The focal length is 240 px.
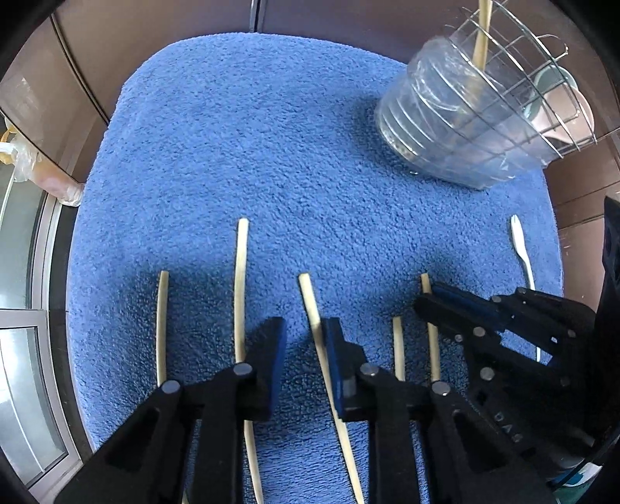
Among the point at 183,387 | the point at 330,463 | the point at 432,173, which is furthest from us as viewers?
the point at 432,173

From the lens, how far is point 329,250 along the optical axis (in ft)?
0.446

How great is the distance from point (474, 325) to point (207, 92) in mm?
234

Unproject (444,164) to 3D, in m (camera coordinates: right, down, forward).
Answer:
(0.098, -0.069, 0.139)

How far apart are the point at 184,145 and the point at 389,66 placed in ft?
0.713

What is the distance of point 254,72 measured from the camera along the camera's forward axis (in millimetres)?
144

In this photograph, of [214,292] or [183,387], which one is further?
[214,292]

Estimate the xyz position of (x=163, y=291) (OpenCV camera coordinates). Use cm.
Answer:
(-7.7, 1.6, 11.1)

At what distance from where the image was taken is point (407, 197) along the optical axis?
0.153 m

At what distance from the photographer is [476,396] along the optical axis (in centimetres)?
7.3

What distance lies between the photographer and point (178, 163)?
0.405 feet

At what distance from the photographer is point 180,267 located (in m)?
0.116

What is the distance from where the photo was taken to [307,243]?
13.3cm

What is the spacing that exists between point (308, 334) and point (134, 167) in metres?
0.152

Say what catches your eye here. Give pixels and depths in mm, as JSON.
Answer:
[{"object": "blue towel", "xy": [271, 155], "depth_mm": 136}]

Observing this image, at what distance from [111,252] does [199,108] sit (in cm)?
11.3

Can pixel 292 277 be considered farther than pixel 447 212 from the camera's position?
No

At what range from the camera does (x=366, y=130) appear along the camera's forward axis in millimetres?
155
